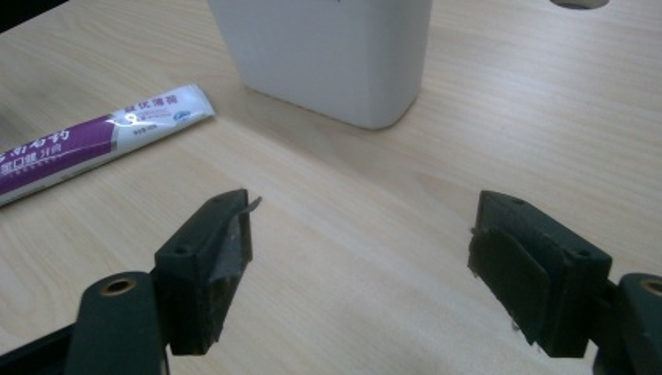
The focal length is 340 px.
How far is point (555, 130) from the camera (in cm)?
21.8
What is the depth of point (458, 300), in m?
0.163
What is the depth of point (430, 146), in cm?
22.2
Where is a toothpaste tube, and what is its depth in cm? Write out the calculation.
Location: (47, 160)
Edges: (92, 120), (107, 159)
Span in the image = √((107 - 92)² + (159 - 120)²) = 42 px
Real span ≈ 3.0 cm
Depth = focal length × real span / span in the image = 340 × 3.0 / 42 = 24.3 cm
